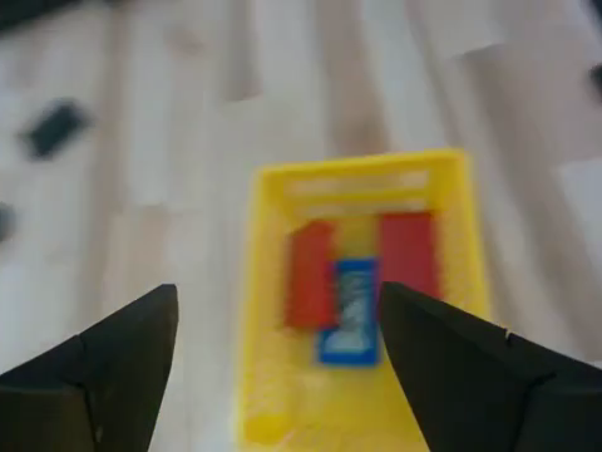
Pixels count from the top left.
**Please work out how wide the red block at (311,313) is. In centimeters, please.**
2.5 centimeters

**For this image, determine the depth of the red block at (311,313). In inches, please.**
8.8 inches

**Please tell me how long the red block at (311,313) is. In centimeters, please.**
6.0 centimeters

